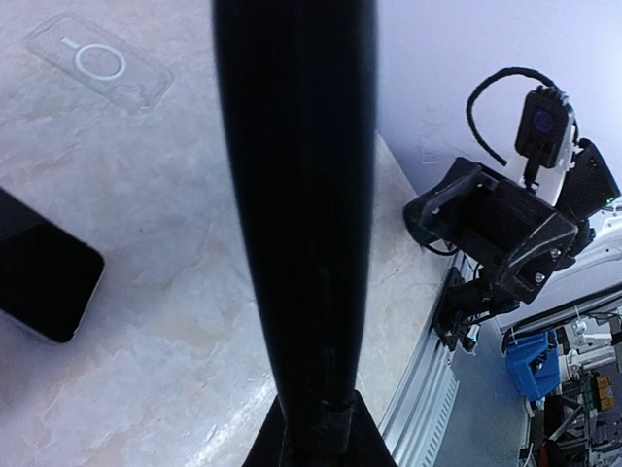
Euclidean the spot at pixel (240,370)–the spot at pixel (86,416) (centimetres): 12.7
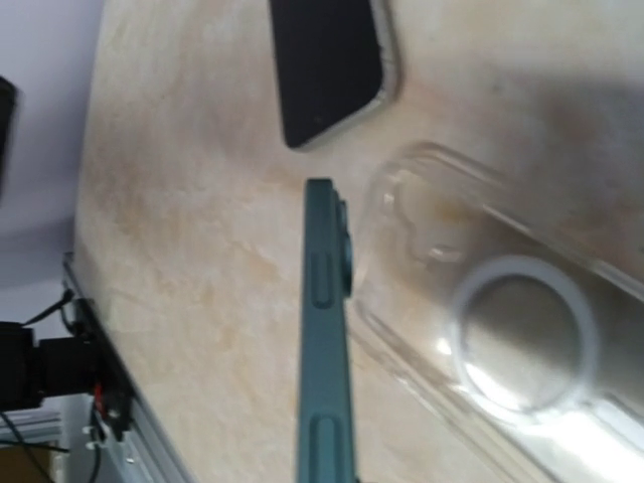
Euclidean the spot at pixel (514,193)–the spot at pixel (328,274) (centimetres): 9.2
